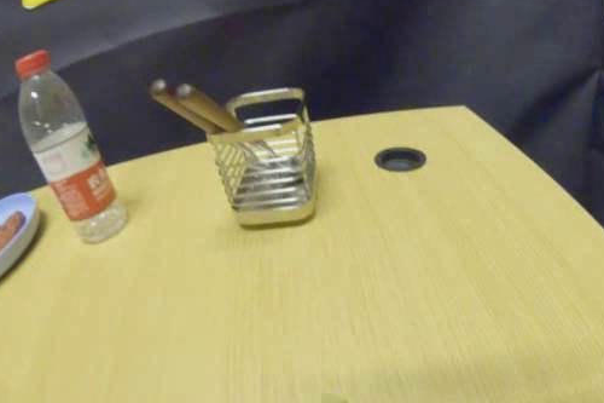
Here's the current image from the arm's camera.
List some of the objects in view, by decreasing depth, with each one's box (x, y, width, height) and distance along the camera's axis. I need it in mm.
- metal wire basket: [208, 88, 108, 137], 325 mm
- plastic bottle: [16, 50, 112, 193], 251 mm
- wooden handled utensil: [174, 85, 70, 47], 213 mm

